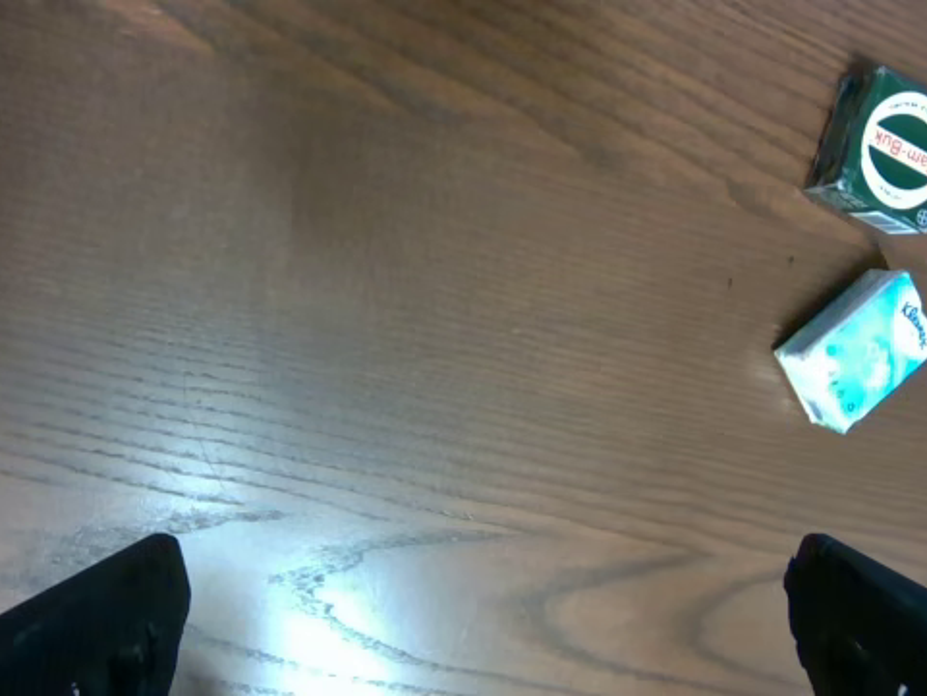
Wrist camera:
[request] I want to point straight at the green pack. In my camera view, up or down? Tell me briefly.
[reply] Up, as the camera sees it.
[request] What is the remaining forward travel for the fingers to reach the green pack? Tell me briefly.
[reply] Estimated 24.6 cm.
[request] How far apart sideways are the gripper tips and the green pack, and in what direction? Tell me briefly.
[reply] 19.9 cm right, approximately.
